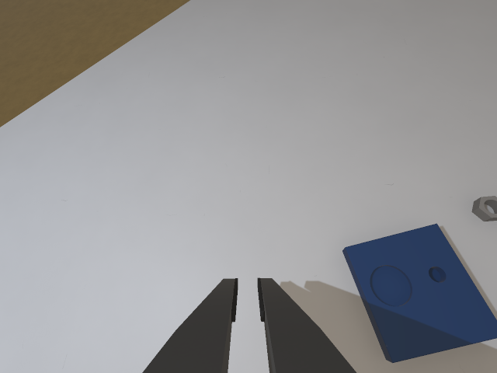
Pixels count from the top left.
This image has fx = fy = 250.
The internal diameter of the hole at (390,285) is 2.5 cm.
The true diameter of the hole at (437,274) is 1.0 cm.
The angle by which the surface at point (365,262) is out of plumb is 90°.
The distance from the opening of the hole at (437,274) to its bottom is 0.7 cm.
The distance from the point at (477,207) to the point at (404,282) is 8.1 cm.
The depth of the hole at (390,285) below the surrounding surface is 0.3 cm.
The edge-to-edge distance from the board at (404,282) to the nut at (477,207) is 3.4 cm.
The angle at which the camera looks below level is 62°.
